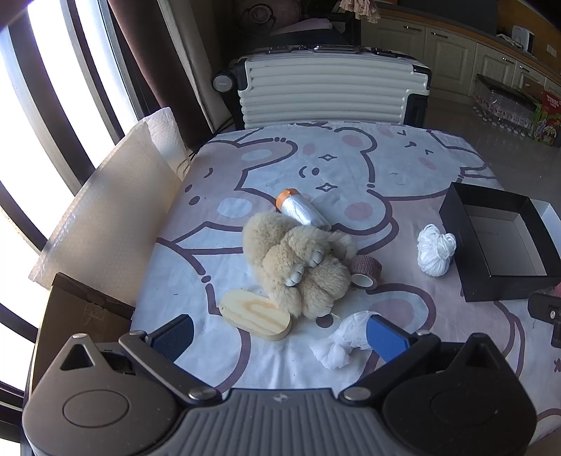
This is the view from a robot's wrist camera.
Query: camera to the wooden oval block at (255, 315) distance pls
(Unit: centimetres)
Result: Around 30.6 cm.
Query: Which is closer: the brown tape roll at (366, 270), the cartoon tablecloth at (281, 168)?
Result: The brown tape roll is closer to the camera.
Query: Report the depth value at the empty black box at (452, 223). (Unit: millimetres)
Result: Estimated at 342 mm.
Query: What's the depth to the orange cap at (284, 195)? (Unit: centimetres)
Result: 39.3 cm from the camera.
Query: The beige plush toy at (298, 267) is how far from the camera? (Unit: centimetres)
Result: About 29.2 cm from the camera.
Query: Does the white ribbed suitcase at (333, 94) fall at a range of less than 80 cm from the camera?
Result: yes
